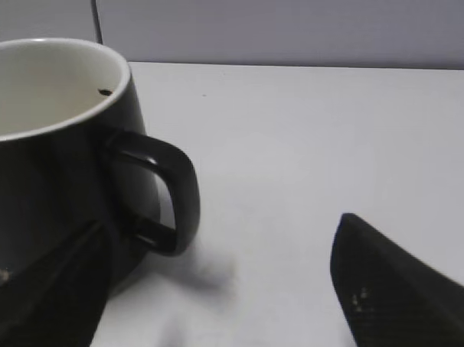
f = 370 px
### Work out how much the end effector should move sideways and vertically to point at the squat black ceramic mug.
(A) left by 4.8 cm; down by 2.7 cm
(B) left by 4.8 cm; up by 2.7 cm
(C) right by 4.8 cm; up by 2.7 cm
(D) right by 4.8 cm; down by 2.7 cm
(B) left by 4.8 cm; up by 2.7 cm

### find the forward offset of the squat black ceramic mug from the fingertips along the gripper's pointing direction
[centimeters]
1.1 cm

